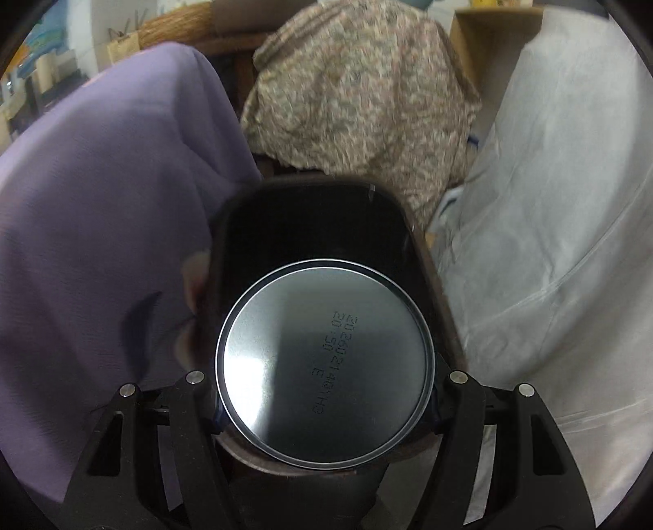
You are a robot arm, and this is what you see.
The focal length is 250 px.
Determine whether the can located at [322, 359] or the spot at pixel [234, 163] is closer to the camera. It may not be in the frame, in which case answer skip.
the can located at [322, 359]
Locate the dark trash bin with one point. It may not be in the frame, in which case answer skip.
[314, 228]
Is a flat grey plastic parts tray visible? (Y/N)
N
